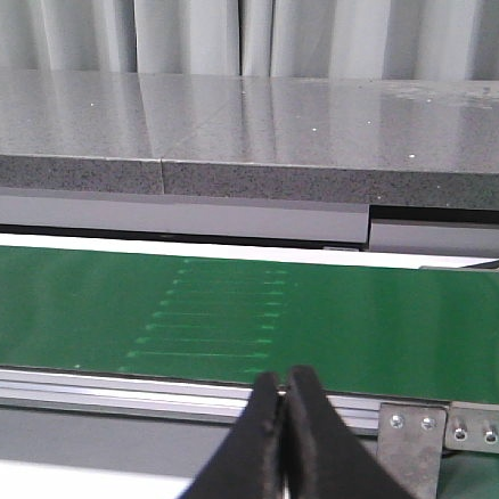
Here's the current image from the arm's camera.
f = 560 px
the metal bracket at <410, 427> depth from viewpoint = 0.296 m
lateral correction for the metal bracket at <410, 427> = right
